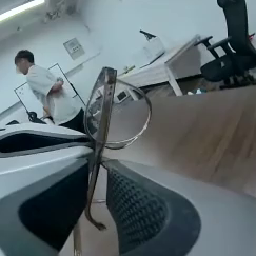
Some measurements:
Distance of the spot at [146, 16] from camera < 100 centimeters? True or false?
False

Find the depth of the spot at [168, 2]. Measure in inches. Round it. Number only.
76

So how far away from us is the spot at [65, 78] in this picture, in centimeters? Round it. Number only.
331

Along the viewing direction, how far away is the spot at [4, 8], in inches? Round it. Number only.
73

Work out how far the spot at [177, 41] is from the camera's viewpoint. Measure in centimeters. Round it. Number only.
235

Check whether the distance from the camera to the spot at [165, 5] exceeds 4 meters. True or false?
False

